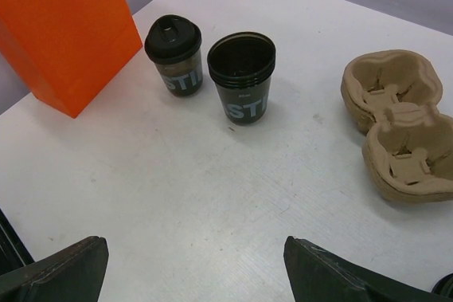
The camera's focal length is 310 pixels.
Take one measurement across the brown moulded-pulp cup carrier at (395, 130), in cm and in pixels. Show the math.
Physical span ≈ 9.5 cm
Edges: (365, 140), (444, 115)
Apparent span = √((444 − 365)² + (140 − 115)²) = 83 px
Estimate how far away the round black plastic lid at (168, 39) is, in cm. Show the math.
Physical span ≈ 8.3 cm
Edges: (146, 39), (201, 39)
Apparent span = 201 − 146 = 55 px
Distance from the camera = focal length × physical span / apparent span = 310 × 8.3 / 55 = 46.8 cm
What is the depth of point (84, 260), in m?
0.122
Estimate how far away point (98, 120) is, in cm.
55.7
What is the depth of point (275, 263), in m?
0.381
